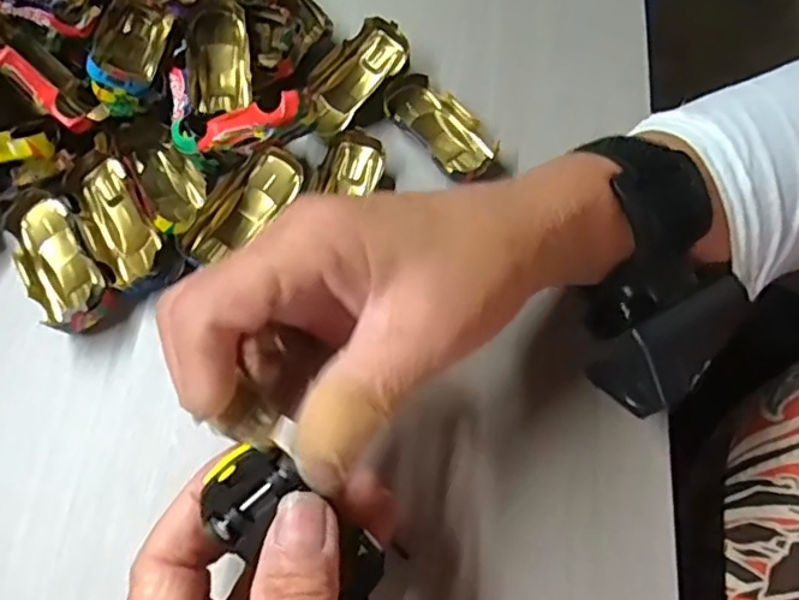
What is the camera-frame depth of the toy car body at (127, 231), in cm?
31.7
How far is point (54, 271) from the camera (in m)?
0.298
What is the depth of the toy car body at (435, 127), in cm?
33.7
